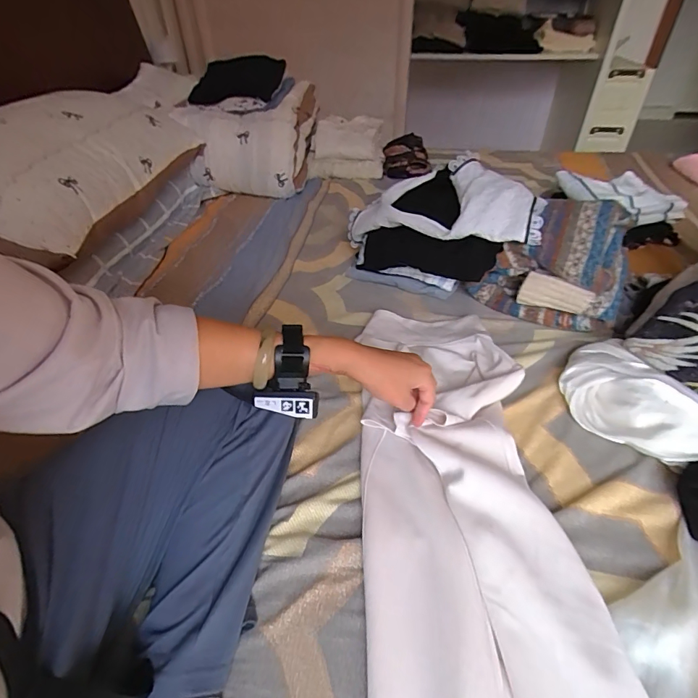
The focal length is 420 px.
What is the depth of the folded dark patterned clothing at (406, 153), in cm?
138.7
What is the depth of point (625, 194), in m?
0.981
